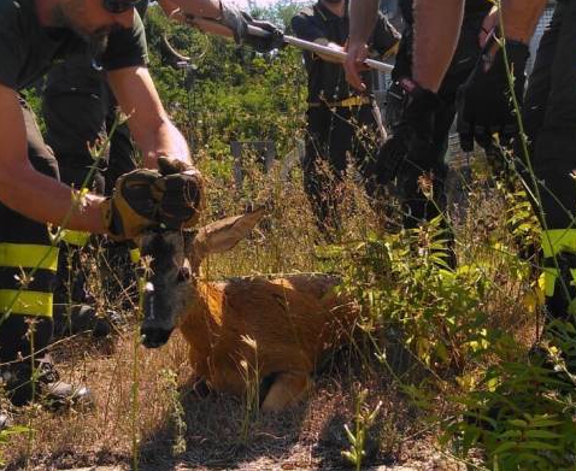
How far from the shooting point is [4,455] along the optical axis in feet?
9.49

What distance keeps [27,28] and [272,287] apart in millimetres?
1158

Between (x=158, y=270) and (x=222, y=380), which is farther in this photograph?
(x=222, y=380)

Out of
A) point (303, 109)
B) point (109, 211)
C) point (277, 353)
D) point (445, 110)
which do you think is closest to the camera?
point (109, 211)

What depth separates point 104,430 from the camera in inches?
120

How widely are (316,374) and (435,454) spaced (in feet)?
2.62

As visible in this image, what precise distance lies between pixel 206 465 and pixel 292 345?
629 mm

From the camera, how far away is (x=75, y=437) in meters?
3.00

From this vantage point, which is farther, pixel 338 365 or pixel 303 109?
pixel 303 109

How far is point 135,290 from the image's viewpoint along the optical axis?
157 inches

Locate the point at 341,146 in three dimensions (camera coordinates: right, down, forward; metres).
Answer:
(0.37, -0.61, 6.36)

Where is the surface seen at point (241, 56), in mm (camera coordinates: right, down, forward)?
(-921, -3598, 18860)

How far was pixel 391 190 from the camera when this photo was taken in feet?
13.4

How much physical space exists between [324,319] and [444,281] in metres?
0.86

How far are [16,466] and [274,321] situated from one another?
94 centimetres

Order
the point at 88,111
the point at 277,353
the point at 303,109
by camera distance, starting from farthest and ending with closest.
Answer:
the point at 303,109, the point at 88,111, the point at 277,353

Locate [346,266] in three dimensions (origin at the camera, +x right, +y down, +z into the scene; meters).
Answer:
(0.18, 0.10, 2.89)

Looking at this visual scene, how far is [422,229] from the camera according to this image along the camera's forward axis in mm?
2495

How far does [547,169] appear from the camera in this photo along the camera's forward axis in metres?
2.47

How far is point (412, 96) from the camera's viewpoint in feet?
9.98

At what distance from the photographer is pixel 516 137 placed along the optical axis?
3.17 metres

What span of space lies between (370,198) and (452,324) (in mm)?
1509

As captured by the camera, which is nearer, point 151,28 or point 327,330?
point 327,330
